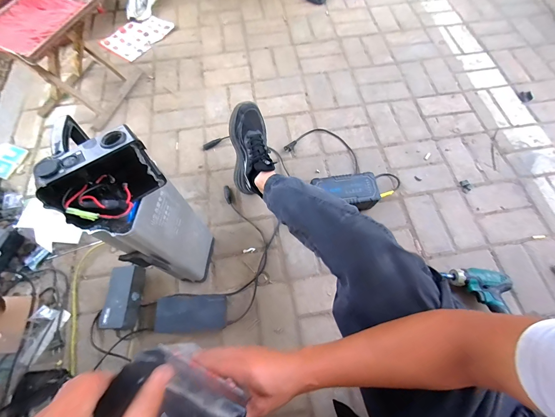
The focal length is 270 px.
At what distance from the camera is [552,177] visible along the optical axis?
84.6 cm

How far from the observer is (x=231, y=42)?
1152 mm

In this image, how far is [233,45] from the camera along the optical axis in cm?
114.9

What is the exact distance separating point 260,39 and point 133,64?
1.783 ft

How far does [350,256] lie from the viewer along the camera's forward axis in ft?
1.464

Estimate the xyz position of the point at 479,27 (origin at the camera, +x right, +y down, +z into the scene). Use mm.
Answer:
(837, -751, 1107)

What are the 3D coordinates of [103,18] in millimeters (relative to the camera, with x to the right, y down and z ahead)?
(-807, -882, 1240)

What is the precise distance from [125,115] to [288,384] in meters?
1.054

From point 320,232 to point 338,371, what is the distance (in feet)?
0.768

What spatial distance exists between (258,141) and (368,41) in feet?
2.556

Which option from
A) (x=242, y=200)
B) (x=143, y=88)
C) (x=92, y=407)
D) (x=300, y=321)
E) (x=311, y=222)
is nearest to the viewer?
(x=92, y=407)

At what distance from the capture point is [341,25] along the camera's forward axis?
1.187 m

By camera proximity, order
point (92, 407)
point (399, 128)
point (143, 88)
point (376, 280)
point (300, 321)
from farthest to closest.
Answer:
point (143, 88) → point (399, 128) → point (300, 321) → point (376, 280) → point (92, 407)

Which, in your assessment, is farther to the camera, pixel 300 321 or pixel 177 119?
pixel 177 119

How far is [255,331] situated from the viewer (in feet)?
2.255

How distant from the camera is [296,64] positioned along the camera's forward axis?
3.586ft

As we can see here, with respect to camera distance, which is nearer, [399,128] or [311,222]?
[311,222]

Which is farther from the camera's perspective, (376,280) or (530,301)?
(530,301)

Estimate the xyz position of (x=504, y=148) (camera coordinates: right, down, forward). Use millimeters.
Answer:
(757, -201, 891)

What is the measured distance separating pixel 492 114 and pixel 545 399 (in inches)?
40.63

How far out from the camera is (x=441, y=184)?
0.845 meters

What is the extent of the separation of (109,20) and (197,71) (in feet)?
1.889

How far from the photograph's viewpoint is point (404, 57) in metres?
1.077
